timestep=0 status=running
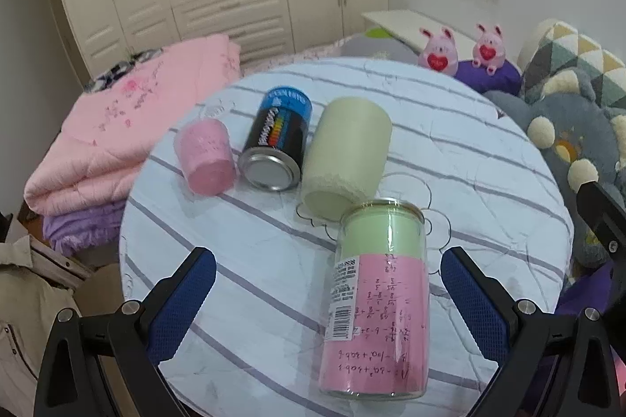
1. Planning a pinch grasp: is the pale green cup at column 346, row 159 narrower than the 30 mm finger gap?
no
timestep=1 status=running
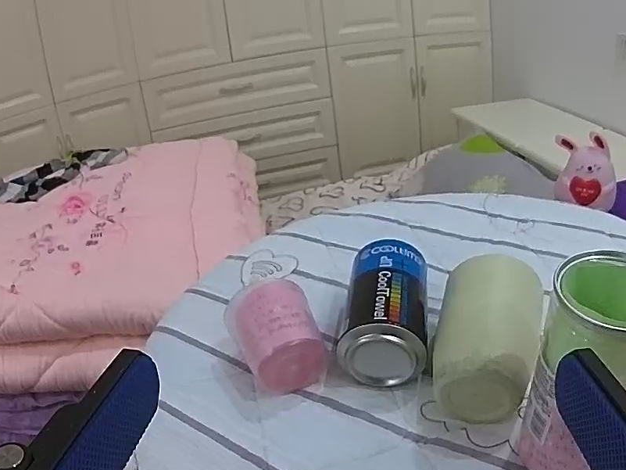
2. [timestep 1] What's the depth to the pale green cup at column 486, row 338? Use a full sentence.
In camera coordinates, the pale green cup at column 486, row 338 has a depth of 289 mm.
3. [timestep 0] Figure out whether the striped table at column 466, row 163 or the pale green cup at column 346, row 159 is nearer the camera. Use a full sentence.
Of the pale green cup at column 346, row 159 and the striped table at column 466, row 163, the one in front from the camera's view is the pale green cup.
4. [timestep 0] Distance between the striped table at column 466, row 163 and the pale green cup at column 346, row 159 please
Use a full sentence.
The estimated distance from the pale green cup at column 346, row 159 to the striped table at column 466, row 163 is 157 mm.
